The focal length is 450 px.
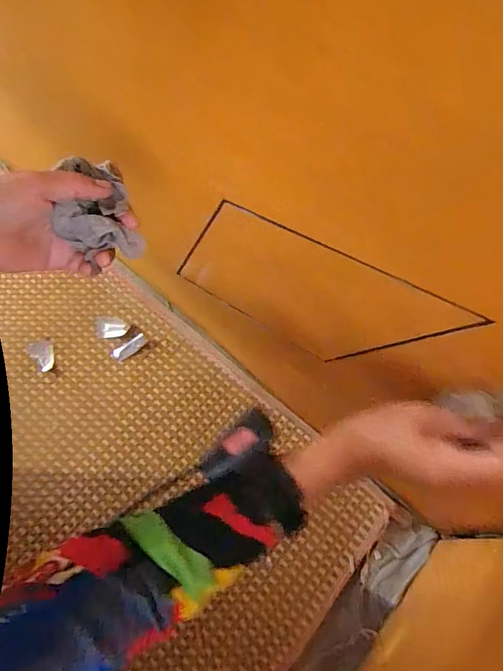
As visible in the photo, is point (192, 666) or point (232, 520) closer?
point (232, 520)

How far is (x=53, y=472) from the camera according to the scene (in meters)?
0.610

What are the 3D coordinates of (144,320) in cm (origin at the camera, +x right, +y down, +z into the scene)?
(-16.8, -2.3, 70.6)

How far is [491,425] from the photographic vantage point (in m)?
0.317

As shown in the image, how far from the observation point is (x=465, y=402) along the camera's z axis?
334 millimetres

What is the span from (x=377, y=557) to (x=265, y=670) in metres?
0.193

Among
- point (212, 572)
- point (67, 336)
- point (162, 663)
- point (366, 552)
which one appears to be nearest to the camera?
point (212, 572)

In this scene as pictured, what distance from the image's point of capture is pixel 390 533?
60.5cm

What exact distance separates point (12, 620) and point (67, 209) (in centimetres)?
28.4

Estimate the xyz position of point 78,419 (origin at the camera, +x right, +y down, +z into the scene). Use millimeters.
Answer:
(-248, 120, 642)

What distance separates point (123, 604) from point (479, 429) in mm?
275

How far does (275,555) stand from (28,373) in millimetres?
435

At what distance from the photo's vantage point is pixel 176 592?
0.326 m

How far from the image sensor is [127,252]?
371 millimetres

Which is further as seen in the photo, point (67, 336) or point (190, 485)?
point (67, 336)

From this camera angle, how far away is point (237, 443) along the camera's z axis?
1.229 ft

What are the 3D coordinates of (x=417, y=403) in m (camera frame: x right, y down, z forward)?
(0.129, 0.053, 0.348)

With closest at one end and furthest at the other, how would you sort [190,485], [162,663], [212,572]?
1. [212,572]
2. [190,485]
3. [162,663]

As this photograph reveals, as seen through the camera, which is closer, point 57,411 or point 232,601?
point 232,601

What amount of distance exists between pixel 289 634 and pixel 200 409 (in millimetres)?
305

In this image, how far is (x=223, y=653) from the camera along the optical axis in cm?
54.6

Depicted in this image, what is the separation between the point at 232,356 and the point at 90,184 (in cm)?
38.2

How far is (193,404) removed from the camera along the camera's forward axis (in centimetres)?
66.1
